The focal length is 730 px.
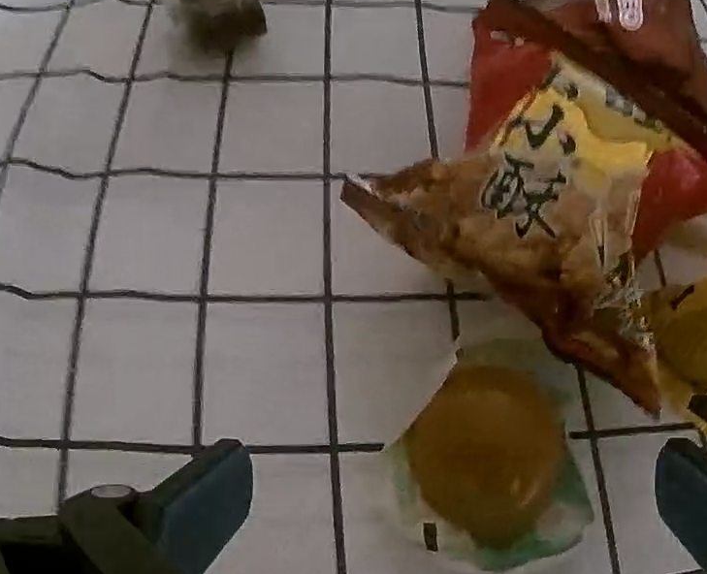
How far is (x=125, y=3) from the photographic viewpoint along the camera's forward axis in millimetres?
285

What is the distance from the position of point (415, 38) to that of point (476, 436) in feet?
0.579

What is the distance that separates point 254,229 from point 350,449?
78 mm

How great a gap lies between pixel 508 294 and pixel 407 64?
13.0 cm

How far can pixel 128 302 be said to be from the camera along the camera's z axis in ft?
0.709

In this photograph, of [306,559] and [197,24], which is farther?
[197,24]

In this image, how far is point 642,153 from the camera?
18.2 centimetres

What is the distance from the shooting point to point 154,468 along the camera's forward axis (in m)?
0.192

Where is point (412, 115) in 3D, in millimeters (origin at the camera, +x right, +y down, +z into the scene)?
(21, -63, 264)

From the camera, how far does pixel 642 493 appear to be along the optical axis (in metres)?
0.197

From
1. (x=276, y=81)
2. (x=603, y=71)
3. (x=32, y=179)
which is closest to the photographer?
(x=603, y=71)

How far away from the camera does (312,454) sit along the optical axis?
7.80 inches

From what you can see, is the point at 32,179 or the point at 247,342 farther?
the point at 32,179

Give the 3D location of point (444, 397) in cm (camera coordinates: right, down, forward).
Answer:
(2.3, 2.8, 18.4)

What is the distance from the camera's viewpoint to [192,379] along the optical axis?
20.6 centimetres

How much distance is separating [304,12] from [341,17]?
0.016 metres

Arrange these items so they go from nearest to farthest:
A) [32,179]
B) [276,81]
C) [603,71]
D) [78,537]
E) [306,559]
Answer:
[78,537], [306,559], [603,71], [32,179], [276,81]

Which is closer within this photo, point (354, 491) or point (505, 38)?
point (354, 491)

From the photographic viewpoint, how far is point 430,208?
0.193 m

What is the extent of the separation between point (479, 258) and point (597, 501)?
0.080 m

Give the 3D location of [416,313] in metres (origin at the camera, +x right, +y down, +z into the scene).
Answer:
(0.019, 0.008, 0.223)

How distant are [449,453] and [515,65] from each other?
118mm

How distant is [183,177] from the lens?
24.2 cm
